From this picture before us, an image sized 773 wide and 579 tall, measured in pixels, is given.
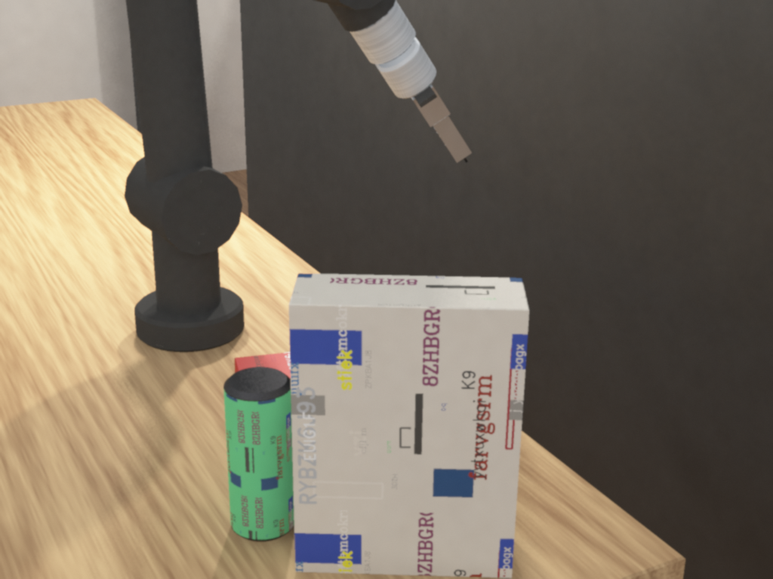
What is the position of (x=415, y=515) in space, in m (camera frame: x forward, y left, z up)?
(0.812, -0.022, -0.169)

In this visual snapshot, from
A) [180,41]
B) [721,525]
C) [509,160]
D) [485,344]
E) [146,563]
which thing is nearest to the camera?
[485,344]

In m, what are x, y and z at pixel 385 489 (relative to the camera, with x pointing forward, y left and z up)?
(0.804, 0.001, -0.148)

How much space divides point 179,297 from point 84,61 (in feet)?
9.607

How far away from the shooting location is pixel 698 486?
135.4 centimetres

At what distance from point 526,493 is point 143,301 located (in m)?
0.522

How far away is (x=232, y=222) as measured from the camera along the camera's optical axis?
1173 mm

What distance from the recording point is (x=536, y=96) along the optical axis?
1518 millimetres

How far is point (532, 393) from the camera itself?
1.656 meters

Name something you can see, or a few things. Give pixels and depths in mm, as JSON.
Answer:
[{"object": "box", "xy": [406, 423], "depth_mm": 782}]

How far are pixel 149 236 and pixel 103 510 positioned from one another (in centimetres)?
69.3

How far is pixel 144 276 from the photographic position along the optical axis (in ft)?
4.598

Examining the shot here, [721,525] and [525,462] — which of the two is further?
[721,525]

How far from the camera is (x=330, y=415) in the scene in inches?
30.79

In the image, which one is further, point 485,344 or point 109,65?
point 109,65

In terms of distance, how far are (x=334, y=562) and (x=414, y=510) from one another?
0.253 feet

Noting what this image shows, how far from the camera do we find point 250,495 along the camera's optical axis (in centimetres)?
85.1

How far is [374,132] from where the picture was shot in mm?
1980
